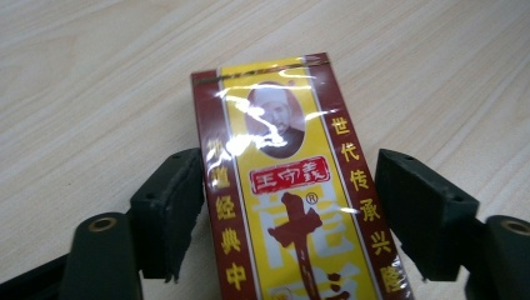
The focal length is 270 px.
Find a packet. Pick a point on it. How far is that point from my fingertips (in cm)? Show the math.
Where the fingertips would meet: at (288, 168), depth: about 11.4 cm
Packet: at (294, 188), depth: about 9.6 cm
Ahead = object depth - fingertip depth = 9.6 - 11.4 = -1.8 cm
Right of the fingertips: about 0.1 cm
Down from the fingertips: about 0.6 cm
Total distance = sqrt(ahead^2 + right^2 + down^2) = sqrt((-1.8)^2 + 0.1^2 + 0.6^2) = 1.9 cm
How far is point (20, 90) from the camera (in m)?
0.13
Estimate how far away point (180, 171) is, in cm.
7.4
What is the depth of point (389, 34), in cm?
15.3
